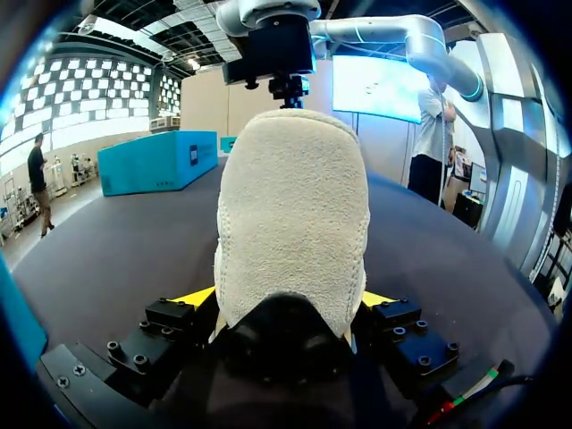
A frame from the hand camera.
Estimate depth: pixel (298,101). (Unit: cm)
19 cm
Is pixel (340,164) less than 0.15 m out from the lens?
Yes
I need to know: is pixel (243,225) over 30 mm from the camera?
Yes
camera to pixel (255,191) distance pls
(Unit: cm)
7 cm
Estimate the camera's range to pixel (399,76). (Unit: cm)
116 cm
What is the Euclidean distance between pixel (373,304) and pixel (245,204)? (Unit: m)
0.08 m
